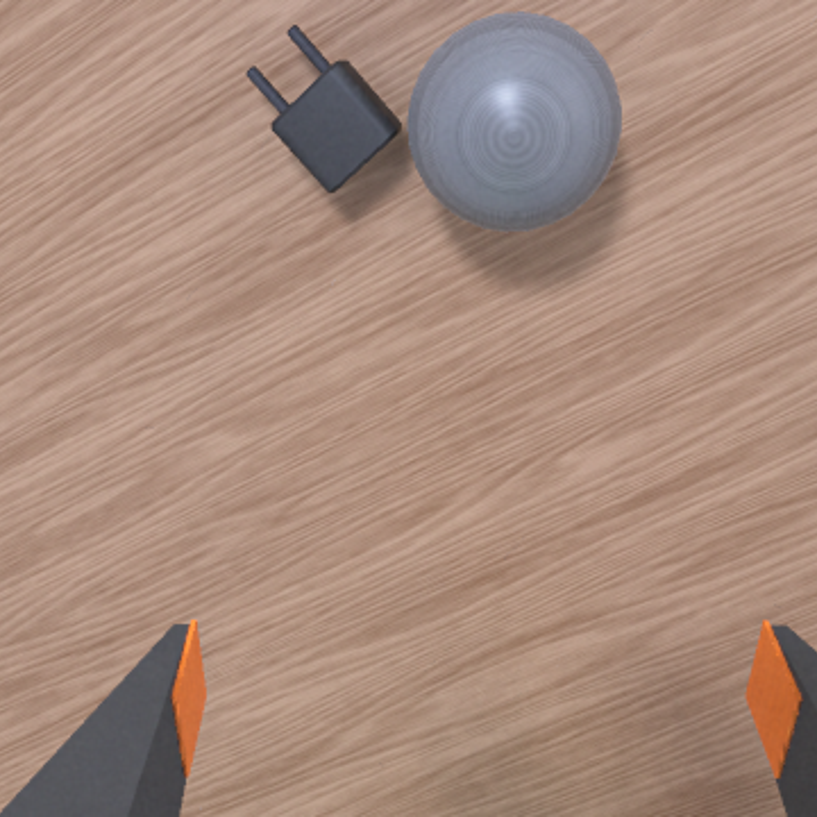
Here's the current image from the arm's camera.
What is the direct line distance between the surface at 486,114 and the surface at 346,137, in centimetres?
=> 6.2
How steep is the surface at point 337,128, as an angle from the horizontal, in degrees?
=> 0
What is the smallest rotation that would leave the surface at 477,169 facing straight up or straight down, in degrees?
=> 25
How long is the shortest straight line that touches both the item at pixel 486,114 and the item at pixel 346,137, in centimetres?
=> 0.7
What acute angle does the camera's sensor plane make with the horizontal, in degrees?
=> 22
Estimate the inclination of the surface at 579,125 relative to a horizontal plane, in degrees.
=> 35
